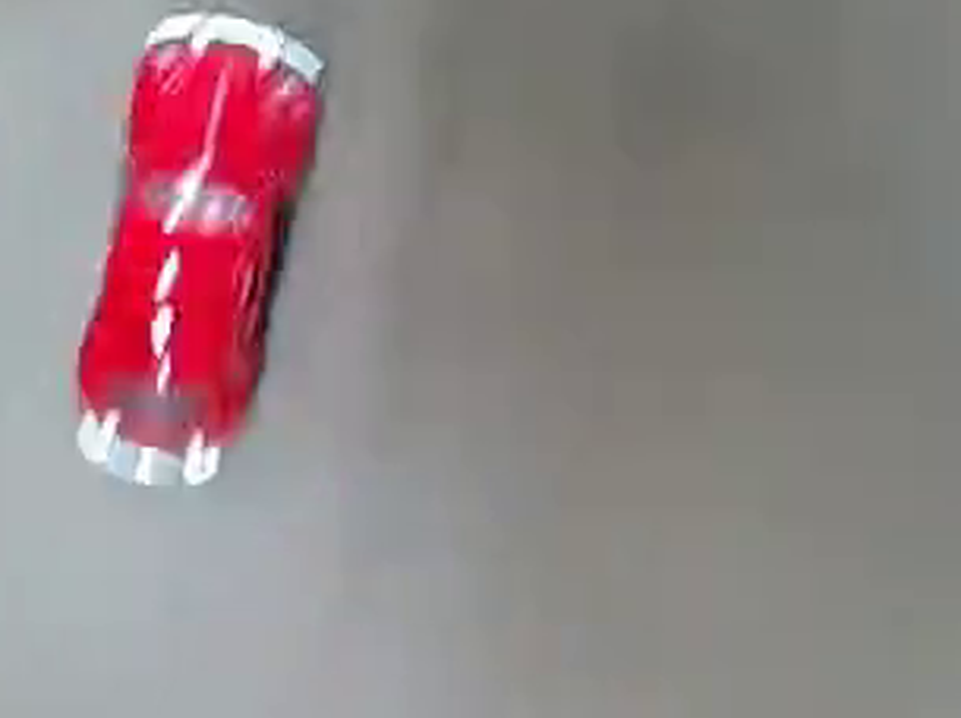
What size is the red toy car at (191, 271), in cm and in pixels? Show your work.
Real span: about 12.4 cm
Edges: (148, 484), (242, 21)
Apparent span = sqrt((242 - 148)^2 + (484 - 21)^2) = 472 px
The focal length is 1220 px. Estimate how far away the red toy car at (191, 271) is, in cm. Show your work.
Depth = focal length * real span / apparent span = 1220 * 12.4 / 472 = 32.1 cm
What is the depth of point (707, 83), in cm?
31.0
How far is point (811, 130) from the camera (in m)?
0.312
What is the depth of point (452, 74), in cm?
31.1
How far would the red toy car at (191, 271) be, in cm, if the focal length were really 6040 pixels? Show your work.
Depth = focal length * real span / apparent span = 6040 * 12.4 / 472 = 158.7 cm
